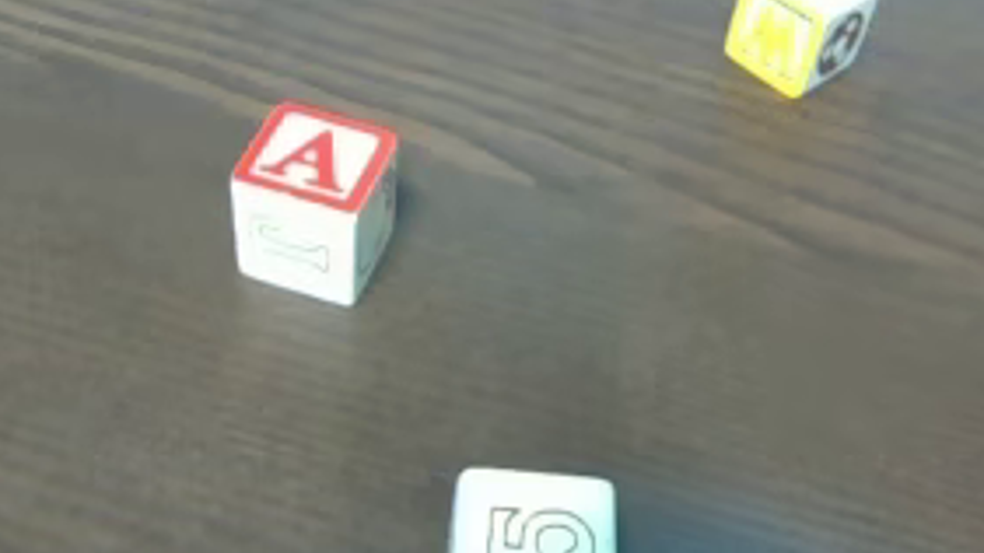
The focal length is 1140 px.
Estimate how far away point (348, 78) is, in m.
0.32
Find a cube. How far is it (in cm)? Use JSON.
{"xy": [313, 180], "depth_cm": 25.1}
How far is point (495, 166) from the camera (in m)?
0.31
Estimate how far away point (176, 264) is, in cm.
27.2
